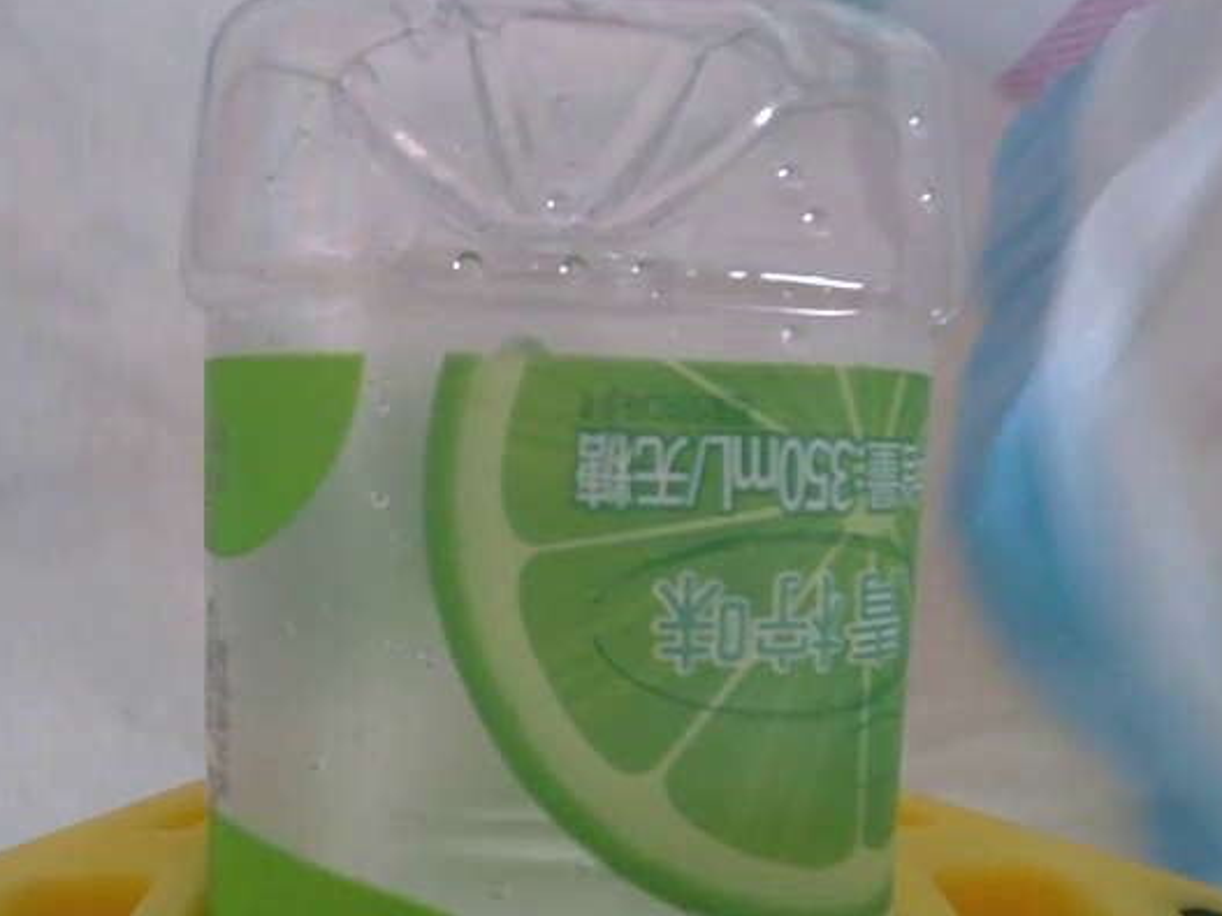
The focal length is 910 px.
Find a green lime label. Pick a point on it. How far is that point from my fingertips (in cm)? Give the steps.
Where the fingertips would meet: at (532, 820), depth ≈ 9.3 cm
Green lime label: at (673, 543), depth ≈ 6.1 cm
Forward = object depth − fingertip depth = 6.1 − 9.3 = -3.2 cm
Right of the fingertips ≈ 0.9 cm
Down from the fingertips ≈ -3.1 cm
Distance = √(forward² + right² + down²) = √((-3.2)² + 0.9² + (-3.1)²) = 4.5 cm
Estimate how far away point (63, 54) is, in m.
0.342
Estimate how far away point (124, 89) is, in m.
0.344
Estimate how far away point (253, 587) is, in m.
0.063
